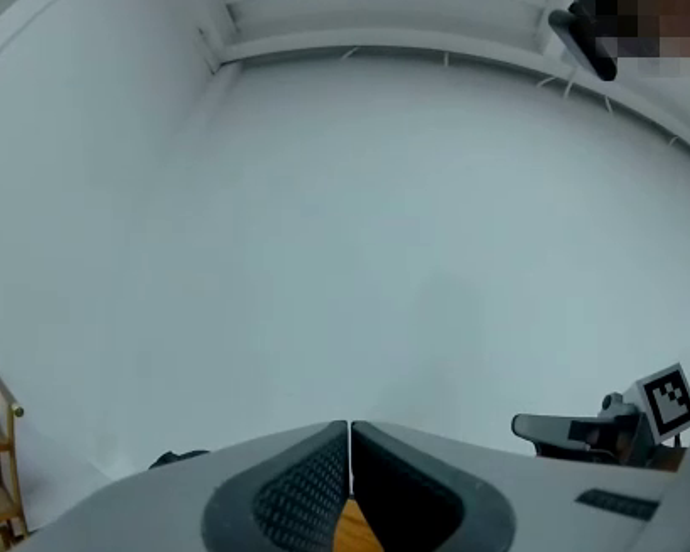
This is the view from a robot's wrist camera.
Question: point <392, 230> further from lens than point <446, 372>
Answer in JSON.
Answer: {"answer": true}

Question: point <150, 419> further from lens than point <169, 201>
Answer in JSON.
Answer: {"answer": false}

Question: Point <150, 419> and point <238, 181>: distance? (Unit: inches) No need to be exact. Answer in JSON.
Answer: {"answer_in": 39}

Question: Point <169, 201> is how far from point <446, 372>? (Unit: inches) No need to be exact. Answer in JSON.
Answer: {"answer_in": 50}

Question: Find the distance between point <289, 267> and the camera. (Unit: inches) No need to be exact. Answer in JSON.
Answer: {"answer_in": 34}

